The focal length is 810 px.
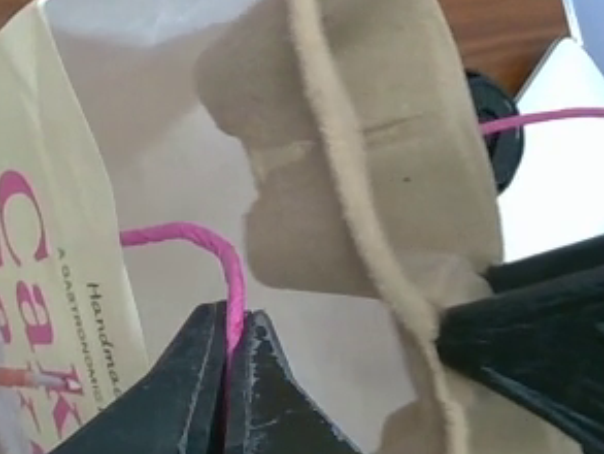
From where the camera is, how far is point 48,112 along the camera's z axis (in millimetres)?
190

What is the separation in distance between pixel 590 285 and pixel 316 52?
0.071 m

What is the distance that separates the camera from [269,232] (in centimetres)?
19.3

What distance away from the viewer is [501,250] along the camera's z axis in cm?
22.7

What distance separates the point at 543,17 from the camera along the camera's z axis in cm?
73.1

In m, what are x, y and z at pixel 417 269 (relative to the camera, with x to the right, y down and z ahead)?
(0.027, 0.010, 0.192)

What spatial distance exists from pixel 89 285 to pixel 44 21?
64 millimetres

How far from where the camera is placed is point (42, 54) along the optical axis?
0.606 ft

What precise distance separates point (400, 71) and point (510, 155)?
31.7 centimetres

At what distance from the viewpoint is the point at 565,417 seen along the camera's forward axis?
16.7 cm

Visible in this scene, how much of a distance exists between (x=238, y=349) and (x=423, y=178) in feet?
0.403

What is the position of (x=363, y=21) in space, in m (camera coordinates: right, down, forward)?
(0.017, -0.057, 0.223)

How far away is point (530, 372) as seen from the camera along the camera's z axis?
16.9 cm

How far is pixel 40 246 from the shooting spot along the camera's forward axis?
0.693 ft

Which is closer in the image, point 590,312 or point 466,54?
point 590,312

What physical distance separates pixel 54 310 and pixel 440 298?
0.102 metres

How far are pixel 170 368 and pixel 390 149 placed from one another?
135mm

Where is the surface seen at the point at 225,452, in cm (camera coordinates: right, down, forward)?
(-0.8, 2.4, 8.7)

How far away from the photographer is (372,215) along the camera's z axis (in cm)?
15.8
